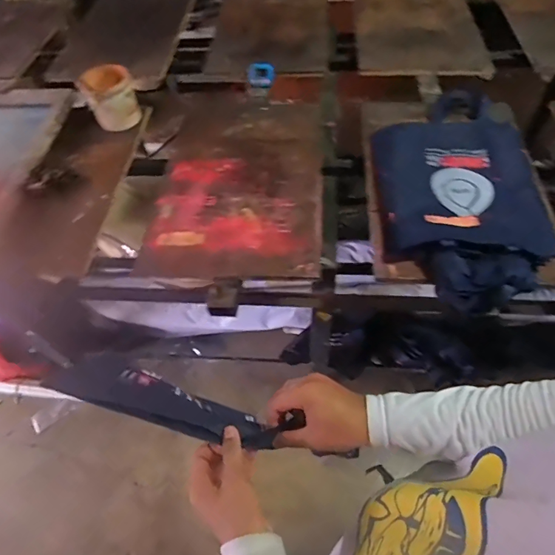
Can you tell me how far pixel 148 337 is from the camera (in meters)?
1.694

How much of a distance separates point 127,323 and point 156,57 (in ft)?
4.400

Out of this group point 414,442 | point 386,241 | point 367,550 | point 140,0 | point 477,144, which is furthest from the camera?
point 140,0

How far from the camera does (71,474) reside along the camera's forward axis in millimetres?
1365

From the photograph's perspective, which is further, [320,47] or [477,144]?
[320,47]

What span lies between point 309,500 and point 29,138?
4.364ft

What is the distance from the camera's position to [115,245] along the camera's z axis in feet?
5.235

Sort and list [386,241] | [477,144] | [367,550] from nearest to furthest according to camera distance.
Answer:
[367,550] < [386,241] < [477,144]

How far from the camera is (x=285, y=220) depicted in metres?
0.911

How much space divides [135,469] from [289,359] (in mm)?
692

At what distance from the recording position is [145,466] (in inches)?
59.61

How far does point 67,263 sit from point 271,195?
1.749 ft

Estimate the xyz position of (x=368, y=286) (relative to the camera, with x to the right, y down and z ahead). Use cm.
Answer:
(23.5, 2.4, 105.3)

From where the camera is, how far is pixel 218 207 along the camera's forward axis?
0.980 meters

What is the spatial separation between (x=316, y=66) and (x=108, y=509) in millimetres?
1764

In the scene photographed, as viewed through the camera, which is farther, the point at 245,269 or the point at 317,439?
the point at 245,269

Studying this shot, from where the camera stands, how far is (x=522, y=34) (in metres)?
1.445

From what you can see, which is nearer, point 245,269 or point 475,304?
point 475,304

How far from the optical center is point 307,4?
61.03 inches

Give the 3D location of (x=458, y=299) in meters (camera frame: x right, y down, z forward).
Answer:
(0.334, 0.041, 0.754)

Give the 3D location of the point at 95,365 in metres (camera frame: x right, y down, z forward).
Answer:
(-0.750, 0.361, 1.675)

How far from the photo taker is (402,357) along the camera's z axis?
150.7cm

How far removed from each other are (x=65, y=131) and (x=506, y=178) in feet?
3.924
